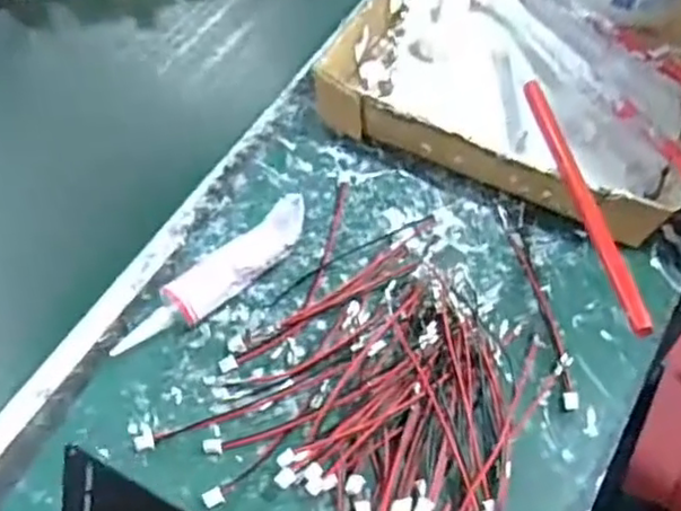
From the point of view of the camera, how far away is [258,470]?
0.355 metres

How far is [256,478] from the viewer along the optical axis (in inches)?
13.86

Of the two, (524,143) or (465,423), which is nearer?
(465,423)

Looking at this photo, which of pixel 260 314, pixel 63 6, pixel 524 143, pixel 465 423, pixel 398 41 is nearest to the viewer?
pixel 465 423

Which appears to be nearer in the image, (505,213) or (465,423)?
(465,423)

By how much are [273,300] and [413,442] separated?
0.390ft

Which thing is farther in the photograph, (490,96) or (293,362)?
(490,96)

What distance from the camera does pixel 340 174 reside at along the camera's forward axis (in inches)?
18.50

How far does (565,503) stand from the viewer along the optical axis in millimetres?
340

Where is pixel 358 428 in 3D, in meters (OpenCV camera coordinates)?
(0.010, 0.088, 0.357)

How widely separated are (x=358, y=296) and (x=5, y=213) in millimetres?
1478

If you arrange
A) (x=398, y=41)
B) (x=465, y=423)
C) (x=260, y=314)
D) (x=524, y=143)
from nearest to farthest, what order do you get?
(x=465, y=423)
(x=260, y=314)
(x=524, y=143)
(x=398, y=41)

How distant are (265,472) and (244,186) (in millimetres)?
188

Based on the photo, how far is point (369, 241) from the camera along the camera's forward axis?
17.22 inches

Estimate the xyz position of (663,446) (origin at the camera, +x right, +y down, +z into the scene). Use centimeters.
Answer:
(42.1, 24.9, 88.6)

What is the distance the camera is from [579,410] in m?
0.368

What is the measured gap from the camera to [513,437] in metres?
0.356

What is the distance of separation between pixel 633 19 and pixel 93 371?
1.466 ft

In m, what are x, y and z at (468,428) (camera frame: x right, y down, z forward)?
(0.065, 0.088, 0.355)

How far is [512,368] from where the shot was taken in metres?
0.377

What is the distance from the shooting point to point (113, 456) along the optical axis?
0.364m

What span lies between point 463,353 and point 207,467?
0.144m

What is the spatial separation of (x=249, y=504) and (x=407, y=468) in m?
0.080
